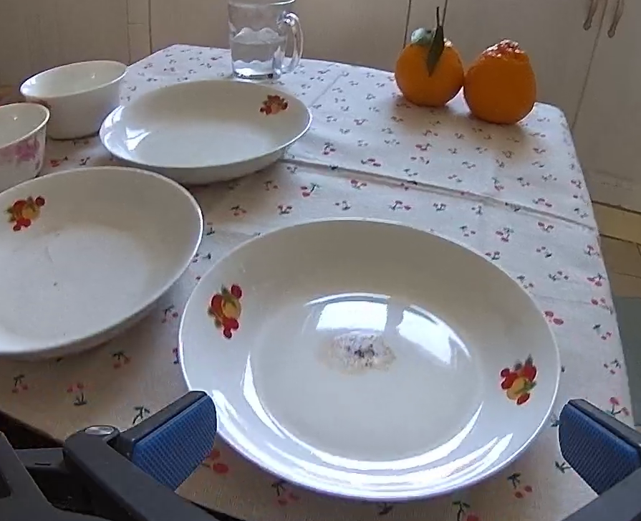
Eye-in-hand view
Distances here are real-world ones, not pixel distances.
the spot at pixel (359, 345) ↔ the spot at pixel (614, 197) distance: 51.6 inches
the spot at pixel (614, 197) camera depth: 51.3 inches
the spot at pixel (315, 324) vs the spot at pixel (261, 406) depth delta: 1.7 inches
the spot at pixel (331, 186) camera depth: 16.4 inches
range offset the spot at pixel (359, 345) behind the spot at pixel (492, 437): 2.2 inches
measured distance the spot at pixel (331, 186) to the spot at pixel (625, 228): 49.4 inches
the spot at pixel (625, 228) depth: 52.6 inches
